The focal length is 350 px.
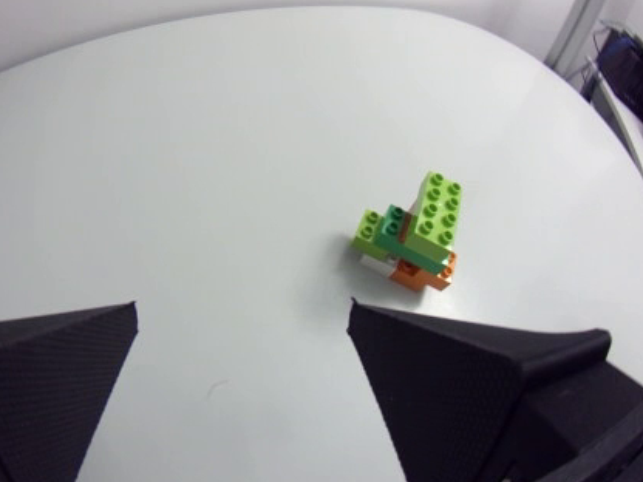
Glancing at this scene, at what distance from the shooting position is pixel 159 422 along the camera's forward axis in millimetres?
219

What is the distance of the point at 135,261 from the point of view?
0.273 meters

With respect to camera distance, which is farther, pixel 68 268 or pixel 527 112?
pixel 527 112

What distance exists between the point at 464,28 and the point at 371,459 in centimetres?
83.6

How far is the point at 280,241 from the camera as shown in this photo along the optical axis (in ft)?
1.028

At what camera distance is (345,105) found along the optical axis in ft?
1.385

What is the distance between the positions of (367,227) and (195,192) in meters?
0.164

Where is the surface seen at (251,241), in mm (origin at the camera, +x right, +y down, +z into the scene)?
(-62, 1, 307)

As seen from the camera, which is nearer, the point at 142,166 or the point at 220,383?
the point at 220,383

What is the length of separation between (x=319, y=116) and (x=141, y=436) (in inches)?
14.84

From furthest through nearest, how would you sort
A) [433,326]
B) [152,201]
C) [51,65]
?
[51,65] → [152,201] → [433,326]

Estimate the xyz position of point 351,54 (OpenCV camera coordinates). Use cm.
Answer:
(5.9, -28.2, 48.8)

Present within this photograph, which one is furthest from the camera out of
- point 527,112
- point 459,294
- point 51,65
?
point 527,112

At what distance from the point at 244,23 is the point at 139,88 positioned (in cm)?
22.6

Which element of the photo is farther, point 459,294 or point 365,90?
point 365,90

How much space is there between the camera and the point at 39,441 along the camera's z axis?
0.043 metres

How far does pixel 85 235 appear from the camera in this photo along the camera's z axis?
0.892 ft

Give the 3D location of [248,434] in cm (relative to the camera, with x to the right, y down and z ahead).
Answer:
(-4.7, 14.7, 23.2)

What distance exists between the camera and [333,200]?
0.347 metres

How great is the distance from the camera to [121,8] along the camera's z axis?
16.05 inches

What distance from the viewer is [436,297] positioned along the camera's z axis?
0.322 metres

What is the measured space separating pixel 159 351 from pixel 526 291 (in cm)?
37.6

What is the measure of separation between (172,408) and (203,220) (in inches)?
6.64
